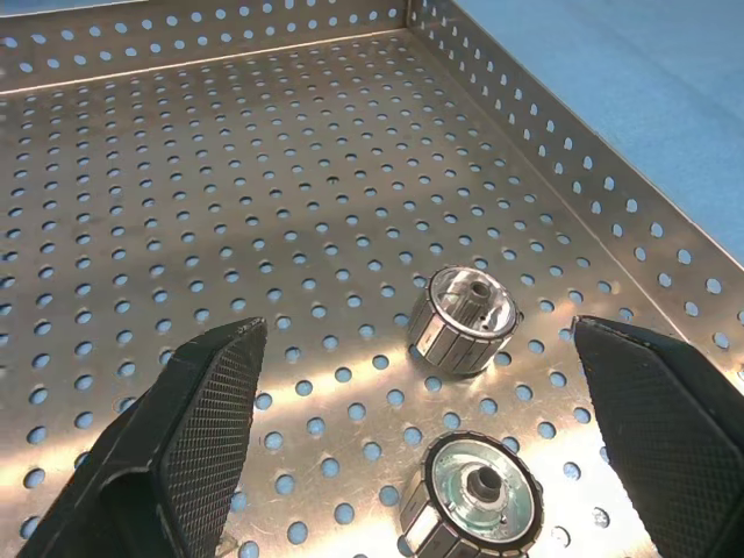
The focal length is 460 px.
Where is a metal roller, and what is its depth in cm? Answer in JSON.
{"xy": [466, 316], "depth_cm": 18.1}
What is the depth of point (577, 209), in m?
0.257
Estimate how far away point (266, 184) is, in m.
0.258
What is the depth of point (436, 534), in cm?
13.5
